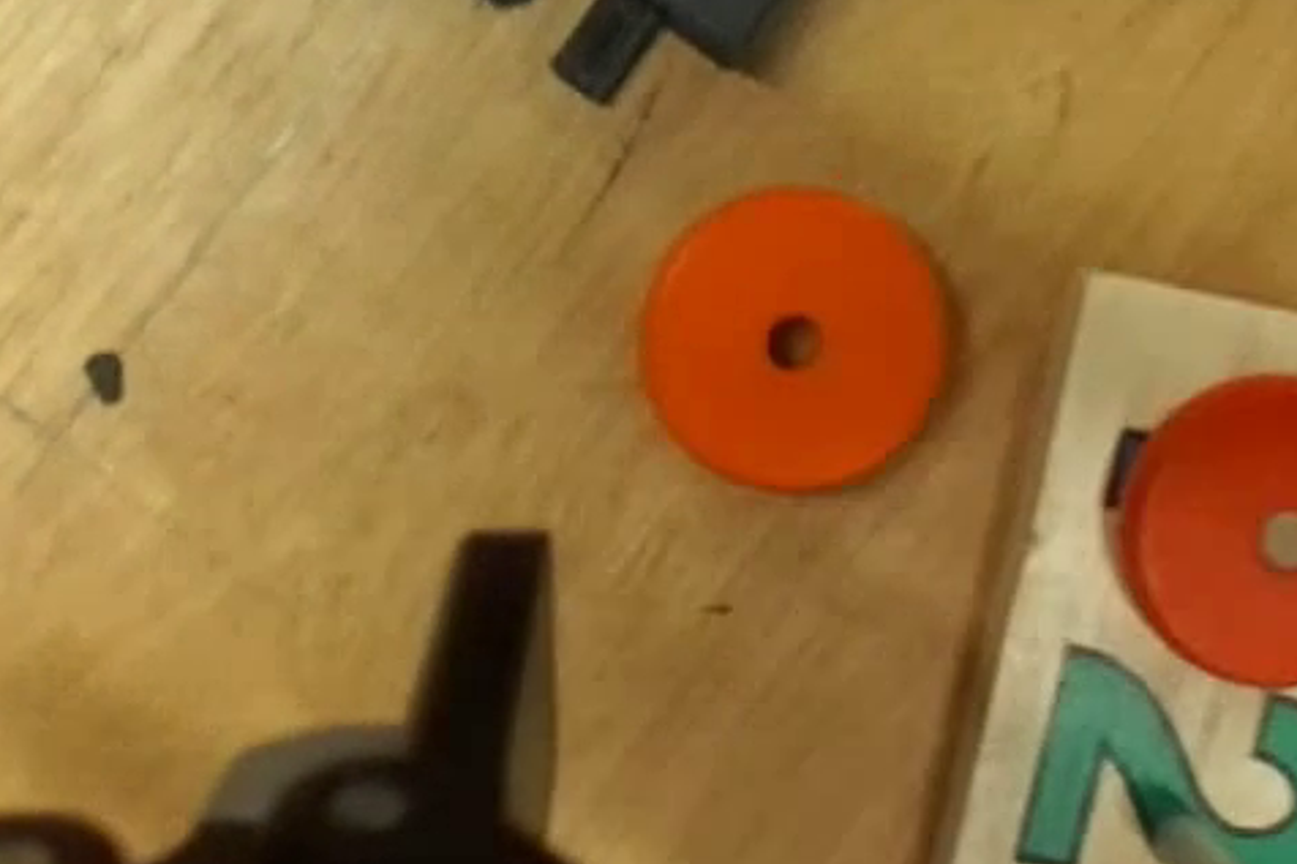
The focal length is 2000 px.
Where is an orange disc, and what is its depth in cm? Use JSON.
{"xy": [802, 314], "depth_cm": 23.9}
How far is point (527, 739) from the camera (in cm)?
13.7
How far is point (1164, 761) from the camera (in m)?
0.245
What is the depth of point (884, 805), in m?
0.256
